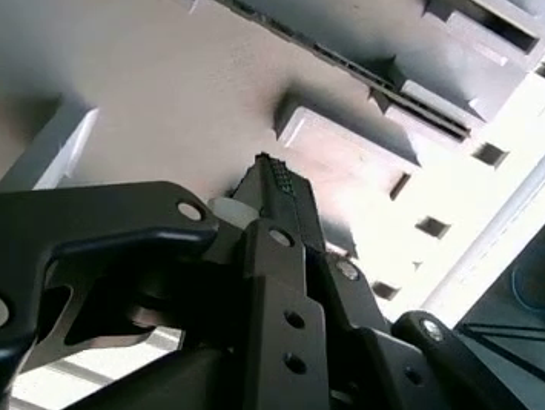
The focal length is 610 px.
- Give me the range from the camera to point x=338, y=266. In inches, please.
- approximately 5.1 inches
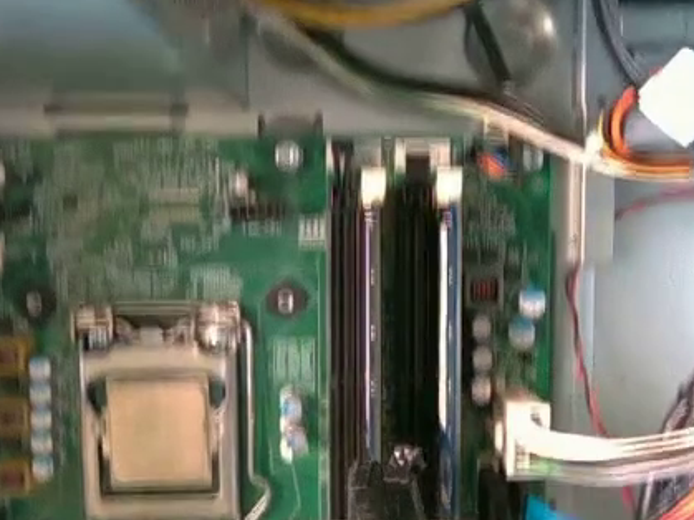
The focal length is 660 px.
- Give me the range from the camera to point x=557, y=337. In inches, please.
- approximately 8.4 inches
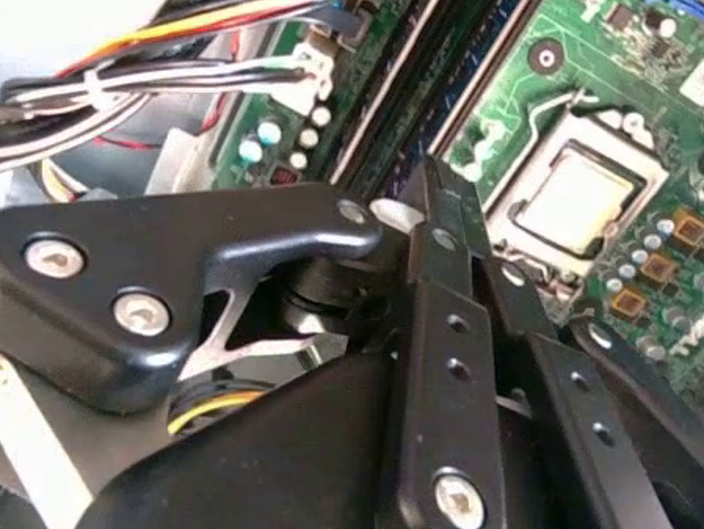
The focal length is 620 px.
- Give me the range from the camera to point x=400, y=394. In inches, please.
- approximately 3.2 inches
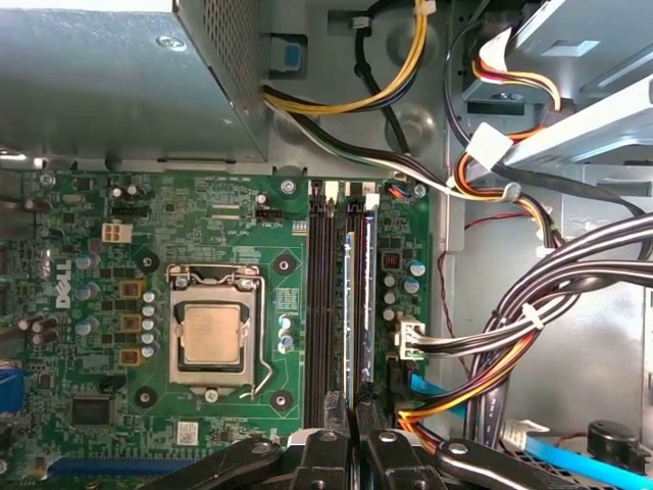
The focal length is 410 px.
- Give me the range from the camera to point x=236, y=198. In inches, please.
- approximately 8.9 inches
